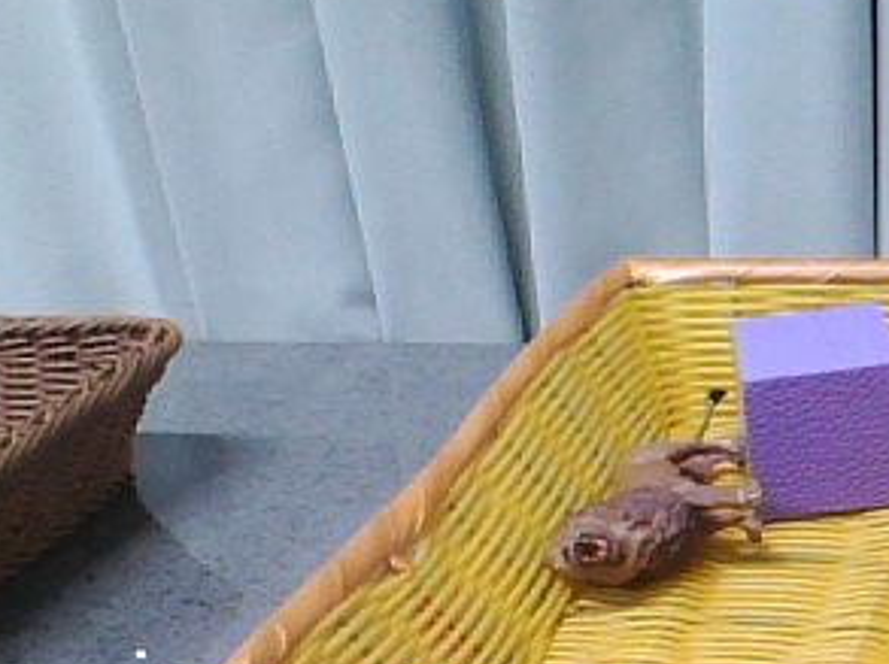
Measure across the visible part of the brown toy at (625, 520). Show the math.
Physical span ≈ 6.9 cm
Endpoints: (549, 549), (725, 484)
Span in pixels = √((725 - 549)² + (549 - 484)²) = 188 px
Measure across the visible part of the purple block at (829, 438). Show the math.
Physical span ≈ 7.8 cm
Endpoints: (814, 312), (838, 510)
Span in pixels = √((838 - 814)² + (510 - 312)²) = 199 px
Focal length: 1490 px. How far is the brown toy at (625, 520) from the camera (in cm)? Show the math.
Depth = focal length × physical span / span in pixels = 1490 × 6.9 / 188 = 54.7 cm
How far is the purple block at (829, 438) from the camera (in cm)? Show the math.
Depth = focal length × physical span / span in pixels = 1490 × 7.8 / 199 = 58.4 cm
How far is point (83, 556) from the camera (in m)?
0.618
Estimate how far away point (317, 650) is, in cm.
42.5
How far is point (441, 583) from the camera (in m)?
0.487
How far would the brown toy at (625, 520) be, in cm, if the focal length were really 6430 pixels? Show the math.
Depth = focal length × physical span / span in pixels = 6430 × 6.9 / 188 = 236.0 cm
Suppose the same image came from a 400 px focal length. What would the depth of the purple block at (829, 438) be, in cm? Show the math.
Depth = focal length × physical span / span in pixels = 400 × 7.8 / 199 = 15.7 cm
